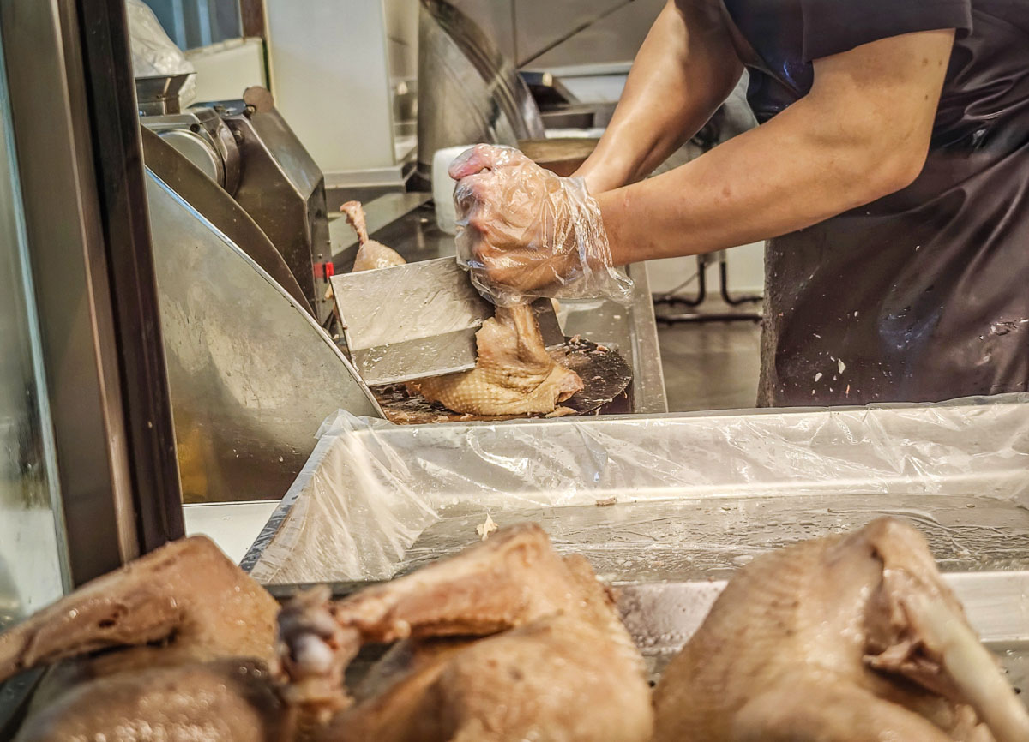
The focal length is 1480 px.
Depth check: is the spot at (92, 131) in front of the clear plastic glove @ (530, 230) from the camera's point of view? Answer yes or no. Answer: yes
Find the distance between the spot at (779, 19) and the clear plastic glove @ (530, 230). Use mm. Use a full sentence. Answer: Taking depth into account, the spot at (779, 19) and the clear plastic glove @ (530, 230) are 218mm apart.
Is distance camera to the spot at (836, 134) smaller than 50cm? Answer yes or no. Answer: no
